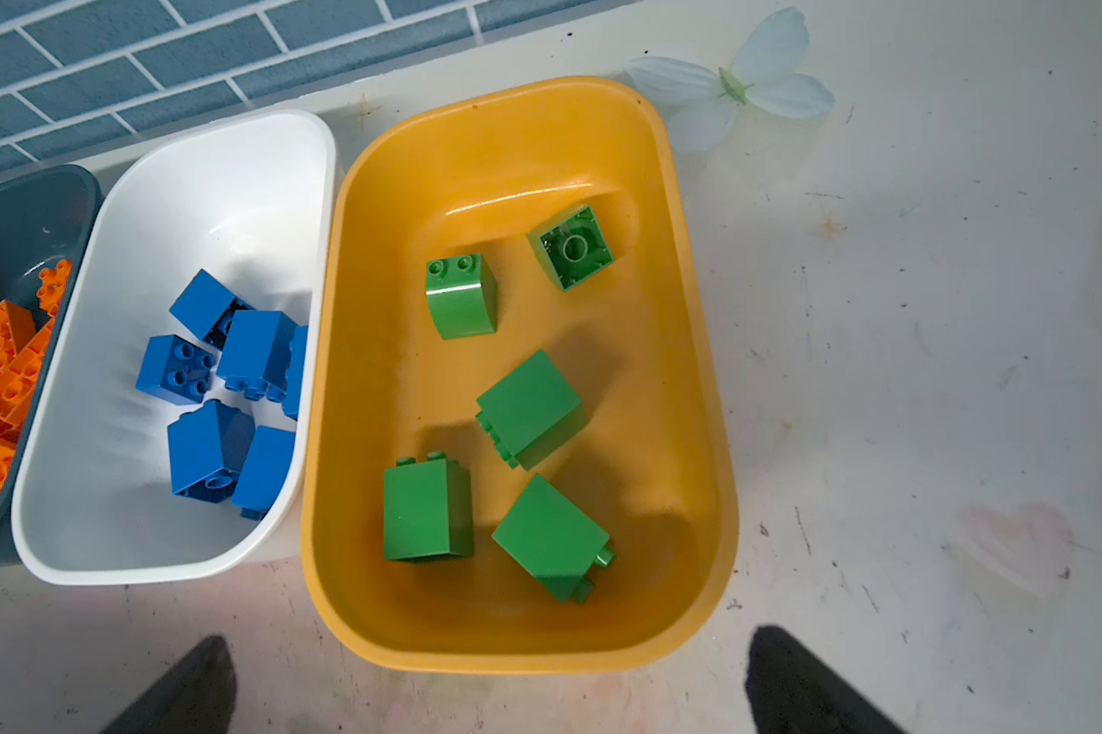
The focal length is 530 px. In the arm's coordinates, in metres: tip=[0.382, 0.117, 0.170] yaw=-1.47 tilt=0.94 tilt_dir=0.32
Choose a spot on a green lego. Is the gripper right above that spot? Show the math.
Green lego: pixel (547, 532)
Going straight down, the gripper lands at: (561, 641)
Error right in the picture: about -0.008 m
Error up in the picture: about 0.037 m
Picture right, in the arm's axes = (cos(yaw), sin(yaw)) = (cos(-1.47), sin(-1.47)) = (0.101, -0.995)
Picture up, in the arm's axes = (-sin(yaw), cos(yaw)) = (0.995, 0.101)
Move = error right * picture right + error up * picture up = -0.008 * (0.101, -0.995) + 0.037 * (0.995, 0.101) = (0.036, 0.012) m
Goal = tip + move = (0.382, 0.117) + (0.036, 0.012) = (0.418, 0.129) m
Length of the move = sqrt(0.036^2 + 0.012^2) = 0.038 m
Lined up (within 0.02 m)? 0.038 >= 0.02, so no
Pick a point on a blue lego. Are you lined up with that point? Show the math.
Blue lego: pixel (203, 308)
Going straight down, the gripper lands at: (561, 641)
Error right in the picture: about -0.209 m
Error up in the picture: about 0.168 m
Picture right, in the arm's axes = (cos(yaw), sin(yaw)) = (cos(-1.47), sin(-1.47)) = (0.101, -0.995)
Picture up, in the arm's axes = (-sin(yaw), cos(yaw)) = (0.995, 0.101)
Move = error right * picture right + error up * picture up = -0.209 * (0.101, -0.995) + 0.168 * (0.995, 0.101) = (0.146, 0.225) m
Goal = tip + move = (0.382, 0.117) + (0.146, 0.225) = (0.528, 0.342) m
Length of the move = sqrt(0.146^2 + 0.225^2) = 0.268 m
Lined up (within 0.02 m)? 0.268 >= 0.02, so no
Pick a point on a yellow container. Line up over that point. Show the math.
Yellow container: pixel (480, 168)
Going straight down, the gripper lands at: (561, 641)
Error right in the picture: about -0.036 m
Error up in the picture: about 0.229 m
Picture right, in the arm's axes = (cos(yaw), sin(yaw)) = (cos(-1.47), sin(-1.47)) = (0.101, -0.995)
Picture up, in the arm's axes = (-sin(yaw), cos(yaw)) = (0.995, 0.101)
Move = error right * picture right + error up * picture up = -0.036 * (0.101, -0.995) + 0.229 * (0.995, 0.101) = (0.224, 0.059) m
Goal = tip + move = (0.382, 0.117) + (0.224, 0.059) = (0.606, 0.176) m
Length of the move = sqrt(0.224^2 + 0.059^2) = 0.232 m
Lined up before moving (within 0.02 m)? 0.232 >= 0.02, so no
